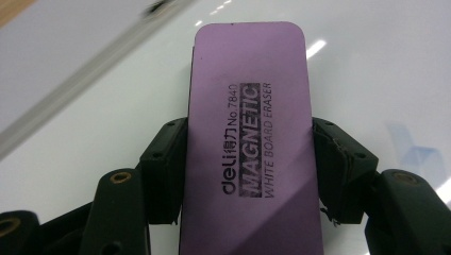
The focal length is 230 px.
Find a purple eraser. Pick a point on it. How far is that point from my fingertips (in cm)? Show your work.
Where the fingertips would meet: at (245, 142), depth ≈ 11.4 cm
Purple eraser: at (251, 209), depth ≈ 7.6 cm
Forward = object depth - fingertip depth = 7.6 - 11.4 = -3.8 cm
Right of the fingertips ≈ -0.1 cm
Down from the fingertips ≈ 2.0 cm
Straight-line distance = √(forward² + right² + down²) = √((-3.8)² + (-0.1)² + 2.0²) = 4.3 cm
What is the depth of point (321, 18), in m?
0.14
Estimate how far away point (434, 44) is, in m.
0.12
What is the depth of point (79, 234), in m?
0.06
